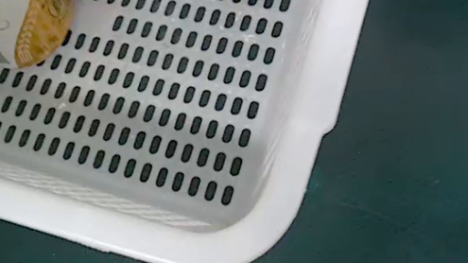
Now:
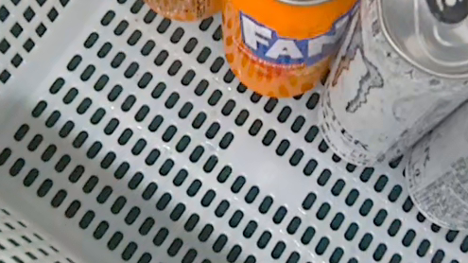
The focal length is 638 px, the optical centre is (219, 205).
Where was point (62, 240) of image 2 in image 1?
out of view
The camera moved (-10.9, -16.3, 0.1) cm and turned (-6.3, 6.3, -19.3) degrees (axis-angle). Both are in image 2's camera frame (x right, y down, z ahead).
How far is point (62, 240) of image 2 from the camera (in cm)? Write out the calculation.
Same point in image 1: out of view, so can't triangulate
Depth ≈ 35.0 cm
